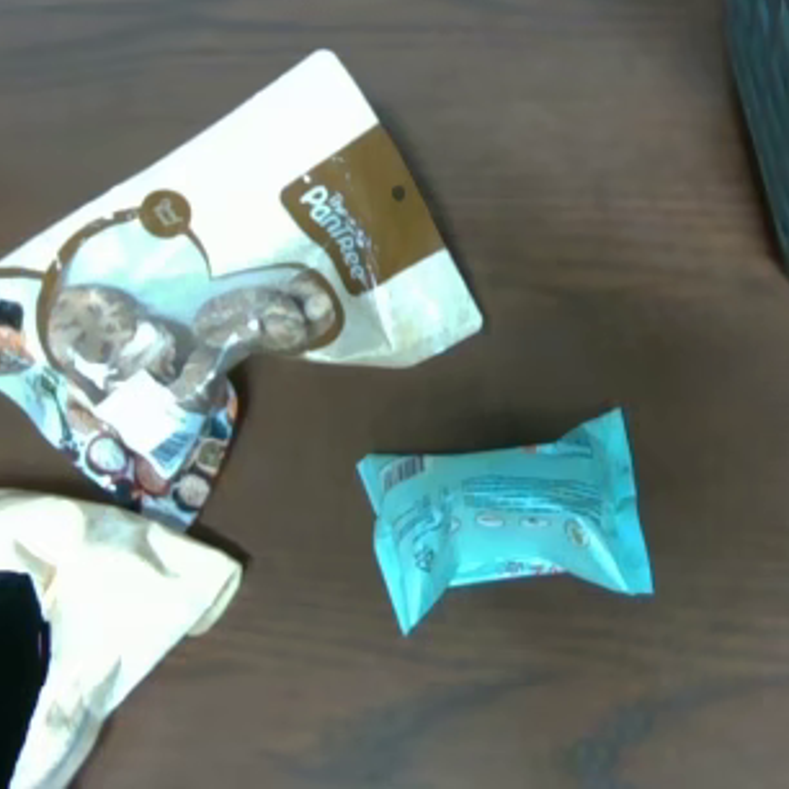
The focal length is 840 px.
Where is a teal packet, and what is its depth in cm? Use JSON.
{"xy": [493, 516], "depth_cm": 34.7}
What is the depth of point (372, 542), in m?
0.390
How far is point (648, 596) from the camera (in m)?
0.362
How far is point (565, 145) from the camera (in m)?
0.486
